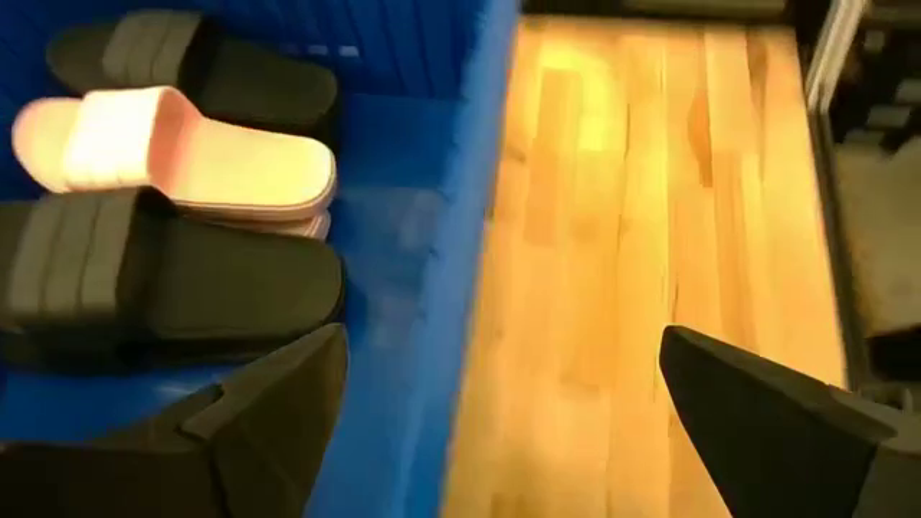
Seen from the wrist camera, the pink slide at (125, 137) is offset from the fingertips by 27.6 centimeters left.
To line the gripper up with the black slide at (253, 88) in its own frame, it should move 20.8 centimeters left and 6.1 centimeters up.
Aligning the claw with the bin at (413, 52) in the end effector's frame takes 6.0 centimeters left and 9.3 centimeters up.
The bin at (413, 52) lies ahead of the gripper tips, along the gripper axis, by 39.0 centimeters.
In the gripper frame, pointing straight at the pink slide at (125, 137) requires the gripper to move up.
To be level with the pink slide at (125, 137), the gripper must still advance 27.5 centimeters.
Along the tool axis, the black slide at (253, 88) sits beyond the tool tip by 36.4 centimeters.
